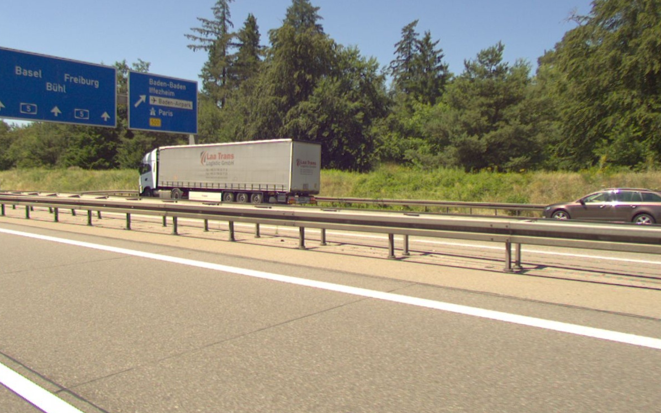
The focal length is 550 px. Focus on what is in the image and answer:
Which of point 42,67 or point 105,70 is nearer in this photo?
point 42,67

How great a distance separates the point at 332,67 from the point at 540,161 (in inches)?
1103

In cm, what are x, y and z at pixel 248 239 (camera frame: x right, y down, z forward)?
(-188, 72, 1249)

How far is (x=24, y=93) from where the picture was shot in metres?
34.8

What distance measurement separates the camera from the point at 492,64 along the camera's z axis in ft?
130

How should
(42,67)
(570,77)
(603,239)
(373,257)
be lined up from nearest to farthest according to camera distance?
(603,239) → (373,257) → (42,67) → (570,77)

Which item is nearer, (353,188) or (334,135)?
(353,188)

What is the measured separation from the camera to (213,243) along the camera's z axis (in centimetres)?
1145

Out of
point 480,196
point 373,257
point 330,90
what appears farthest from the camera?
point 330,90

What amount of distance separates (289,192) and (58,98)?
61.4ft

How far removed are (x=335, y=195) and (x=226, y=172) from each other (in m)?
7.70

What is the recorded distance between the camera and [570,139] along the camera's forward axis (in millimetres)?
41938

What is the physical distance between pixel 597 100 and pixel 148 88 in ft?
112

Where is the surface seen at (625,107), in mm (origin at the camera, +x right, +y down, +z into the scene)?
(19693, -6483, 38385)

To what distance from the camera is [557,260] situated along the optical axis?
9.74m

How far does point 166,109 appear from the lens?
144 ft

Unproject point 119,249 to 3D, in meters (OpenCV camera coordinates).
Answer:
(-4.16, 0.82, 10.57)

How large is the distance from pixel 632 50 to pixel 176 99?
33862 mm

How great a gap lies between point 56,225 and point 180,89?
31.1 meters

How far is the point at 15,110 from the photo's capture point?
113 ft

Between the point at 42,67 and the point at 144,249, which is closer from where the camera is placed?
the point at 144,249

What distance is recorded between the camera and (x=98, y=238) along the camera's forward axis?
1252 cm

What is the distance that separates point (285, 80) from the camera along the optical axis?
58920 millimetres
